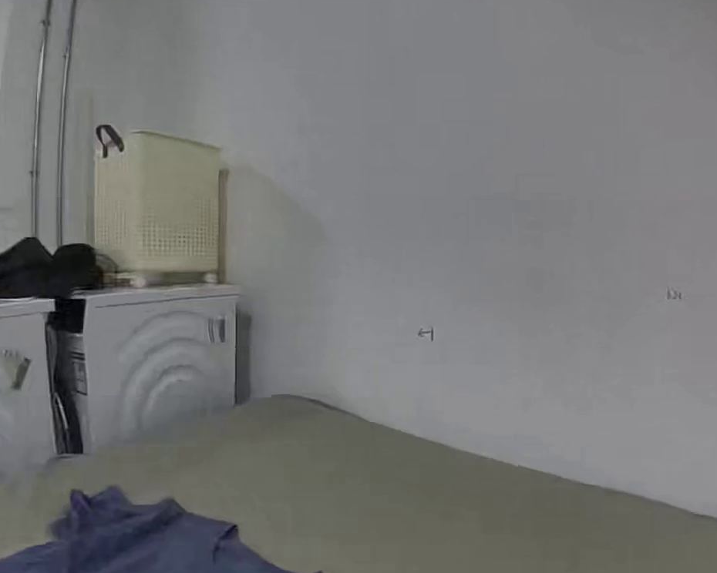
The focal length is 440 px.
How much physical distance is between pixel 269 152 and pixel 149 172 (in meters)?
0.410

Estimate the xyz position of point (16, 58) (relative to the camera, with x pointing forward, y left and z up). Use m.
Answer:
(1.347, 1.299, 1.100)

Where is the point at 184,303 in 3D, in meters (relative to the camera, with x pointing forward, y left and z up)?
(1.164, 0.481, -0.036)

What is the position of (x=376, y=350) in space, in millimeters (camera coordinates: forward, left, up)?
(1275, -54, -183)

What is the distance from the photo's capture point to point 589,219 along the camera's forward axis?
101.0 cm

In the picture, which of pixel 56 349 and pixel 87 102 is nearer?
pixel 56 349

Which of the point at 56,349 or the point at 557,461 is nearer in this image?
the point at 56,349

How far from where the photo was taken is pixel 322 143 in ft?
4.442

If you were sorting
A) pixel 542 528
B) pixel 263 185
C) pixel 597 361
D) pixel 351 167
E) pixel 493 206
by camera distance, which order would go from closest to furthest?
pixel 542 528 < pixel 597 361 < pixel 493 206 < pixel 351 167 < pixel 263 185

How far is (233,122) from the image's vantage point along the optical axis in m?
1.523

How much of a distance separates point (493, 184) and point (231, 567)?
104.0cm

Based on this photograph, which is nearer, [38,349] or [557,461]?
[38,349]

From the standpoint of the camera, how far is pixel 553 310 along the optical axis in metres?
1.052

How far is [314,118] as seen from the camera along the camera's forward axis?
1363 mm

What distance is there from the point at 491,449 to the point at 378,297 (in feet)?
1.704

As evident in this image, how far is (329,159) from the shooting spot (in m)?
1.346

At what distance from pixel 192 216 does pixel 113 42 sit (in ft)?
4.001

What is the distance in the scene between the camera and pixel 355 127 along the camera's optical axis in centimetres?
130.1

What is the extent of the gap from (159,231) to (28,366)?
2.021 feet

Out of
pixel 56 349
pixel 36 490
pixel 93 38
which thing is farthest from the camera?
pixel 93 38

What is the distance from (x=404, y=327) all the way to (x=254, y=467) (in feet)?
1.970

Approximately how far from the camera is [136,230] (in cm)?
117.4

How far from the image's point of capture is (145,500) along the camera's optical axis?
0.601m
